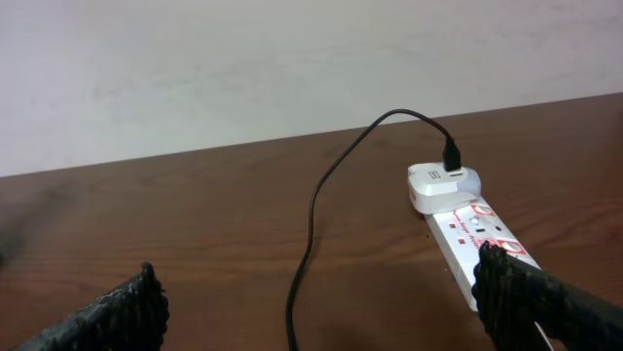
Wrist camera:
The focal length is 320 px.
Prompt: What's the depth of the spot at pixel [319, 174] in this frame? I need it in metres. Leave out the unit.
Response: 0.491

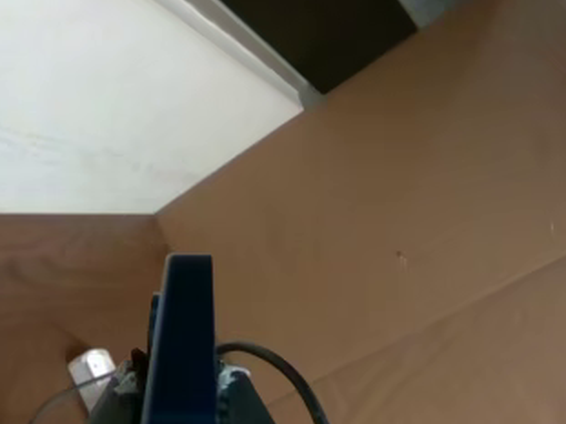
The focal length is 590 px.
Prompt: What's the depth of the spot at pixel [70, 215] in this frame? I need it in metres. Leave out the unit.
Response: 0.868

